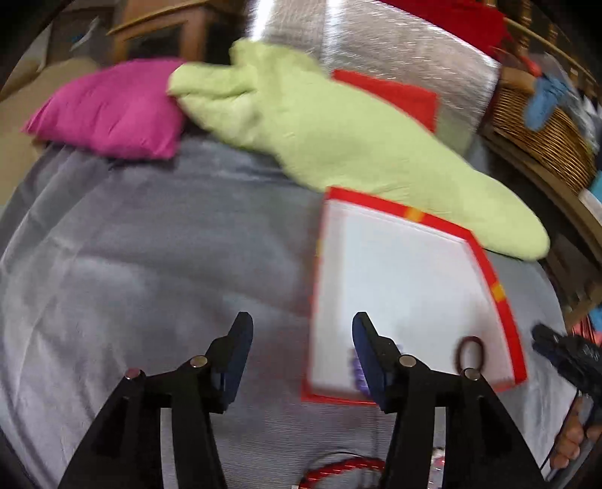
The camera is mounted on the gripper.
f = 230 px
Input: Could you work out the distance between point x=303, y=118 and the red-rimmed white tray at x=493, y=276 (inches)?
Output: about 14.0 inches
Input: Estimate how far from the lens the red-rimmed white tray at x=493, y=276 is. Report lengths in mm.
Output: about 250 millimetres
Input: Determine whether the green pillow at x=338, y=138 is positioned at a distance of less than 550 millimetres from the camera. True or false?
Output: true
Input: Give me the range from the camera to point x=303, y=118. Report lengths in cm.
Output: about 27.6 centimetres
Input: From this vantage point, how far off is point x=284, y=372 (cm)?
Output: about 16.2 centimetres
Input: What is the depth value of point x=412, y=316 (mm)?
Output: about 210 millimetres
